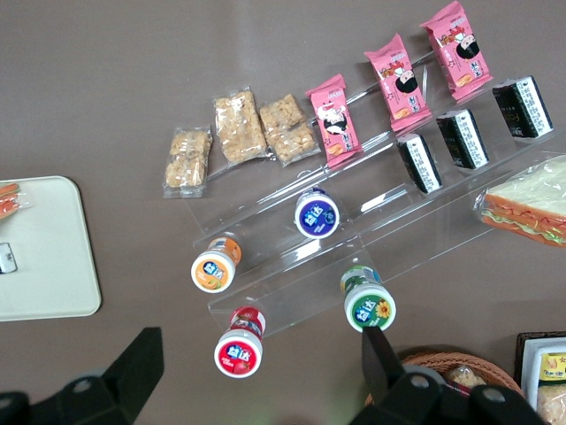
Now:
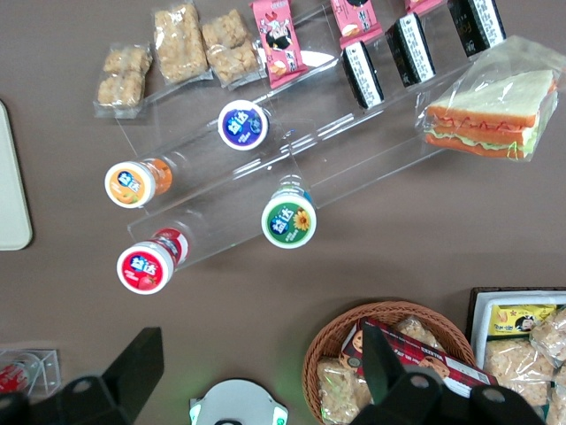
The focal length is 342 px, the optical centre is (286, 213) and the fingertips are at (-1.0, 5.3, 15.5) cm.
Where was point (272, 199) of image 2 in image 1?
[355, 291]
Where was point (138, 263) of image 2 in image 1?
[234, 351]
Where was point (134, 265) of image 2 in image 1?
[230, 353]
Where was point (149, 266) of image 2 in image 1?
[244, 354]
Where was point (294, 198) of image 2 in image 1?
[376, 291]
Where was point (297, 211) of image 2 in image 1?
[379, 302]
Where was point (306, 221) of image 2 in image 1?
[387, 310]
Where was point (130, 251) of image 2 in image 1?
[226, 341]
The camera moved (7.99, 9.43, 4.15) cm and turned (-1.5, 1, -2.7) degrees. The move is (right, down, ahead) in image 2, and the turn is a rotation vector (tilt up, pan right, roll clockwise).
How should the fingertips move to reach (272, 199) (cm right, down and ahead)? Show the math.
Match in image 1: (355, 291)
Lens distortion: small
Without the rotation = (355, 291) rotated by (1.5, -1, 2.7) degrees = (345, 284)
Disparity in y = 284 - 199 = 85 px
Pixels from centre = 284 - 213 = 71 px
Depth = (focal length * move down - pixels from centre * move ahead) / disparity = (342 * 9.43 - 71 * 4.15) / 85 = (3225.06 - 294.65) / 85 = 2930.41 / 85 = 34.5 cm
Right of the camera = (x - centre x) * depth / focal length = (272 - 286) * 34.5 / 342 = -1.4 cm
Down from the camera = (y - centre y) * depth / focal length = (199 - 213) * 34.5 / 342 = -1.4 cm
Offset = (right, down, depth) - fingertips = (-1.4, -1.4, 34.5) - (-1.0, 5.3, 15.5) = (-0.4, -6.7, 19.0) cm
Would the fingertips close on that exact spot? no
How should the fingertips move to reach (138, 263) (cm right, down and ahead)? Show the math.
Match in image 1: (234, 351)
Lens distortion: small
Without the rotation = (234, 351) rotated by (1.5, -1, 2.7) degrees = (222, 338)
Disparity in x = 222 - 138 = 84 px
Pixels from centre = 222 - 286 = -64 px
Depth = (focal length * move right - pixels from centre * move ahead) / disparity = (342 * 7.99 - (-64) * 4.15) / 84 = (2732.58 - (-265.6)) / 84 = 2998.18 / 84 = 35.7 cm
Right of the camera ~ -15.6 cm
Down from the camera ~ 5.3 cm
Offset = (right, down, depth) - fingertips = (-15.6, 5.3, 35.7) - (-1.0, 5.3, 15.5) = (-14.6, 0.0, 20.2) cm
Would the fingertips close on that exact spot? no
